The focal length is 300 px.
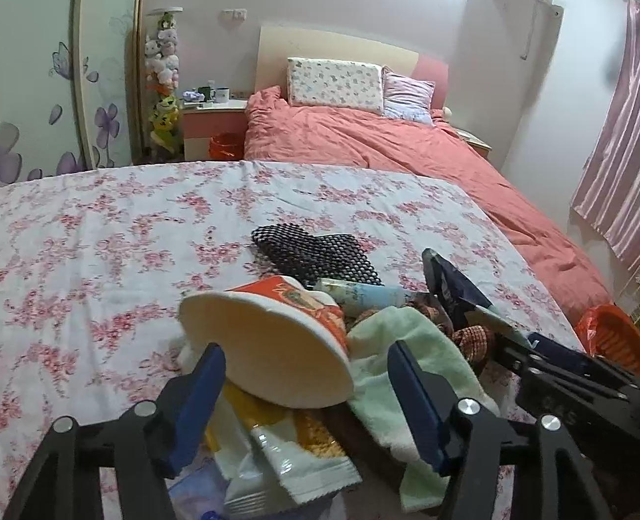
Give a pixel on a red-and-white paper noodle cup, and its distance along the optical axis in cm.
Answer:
[271, 343], 12.9 cm

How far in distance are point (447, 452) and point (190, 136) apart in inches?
81.22

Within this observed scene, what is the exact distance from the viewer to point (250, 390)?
13.1 cm

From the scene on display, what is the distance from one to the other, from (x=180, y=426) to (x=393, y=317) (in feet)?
0.41

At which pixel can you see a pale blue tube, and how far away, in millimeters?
(364, 293), 218 millimeters

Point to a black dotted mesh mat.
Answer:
[315,254]

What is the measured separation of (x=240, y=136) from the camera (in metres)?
1.73

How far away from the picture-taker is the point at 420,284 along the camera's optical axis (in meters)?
0.27

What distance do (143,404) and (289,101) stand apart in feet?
6.43

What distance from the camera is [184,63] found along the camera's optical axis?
1.64 m

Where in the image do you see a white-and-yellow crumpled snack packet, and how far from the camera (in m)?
[290, 456], 0.108 m

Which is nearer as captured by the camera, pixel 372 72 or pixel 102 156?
pixel 102 156

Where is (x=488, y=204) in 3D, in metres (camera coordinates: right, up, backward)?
(0.712, 0.242, -1.131)

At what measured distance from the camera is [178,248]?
250mm

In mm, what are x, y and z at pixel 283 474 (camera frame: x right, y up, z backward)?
(-14, -84, -97)

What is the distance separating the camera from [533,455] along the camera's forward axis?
0.05m

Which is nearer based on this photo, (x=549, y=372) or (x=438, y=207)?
(x=549, y=372)

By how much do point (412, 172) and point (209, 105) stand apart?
51.84 inches

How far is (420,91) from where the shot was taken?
1.96m

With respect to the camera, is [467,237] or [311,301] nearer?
[311,301]

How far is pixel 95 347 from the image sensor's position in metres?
0.16

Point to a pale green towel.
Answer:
[413,339]
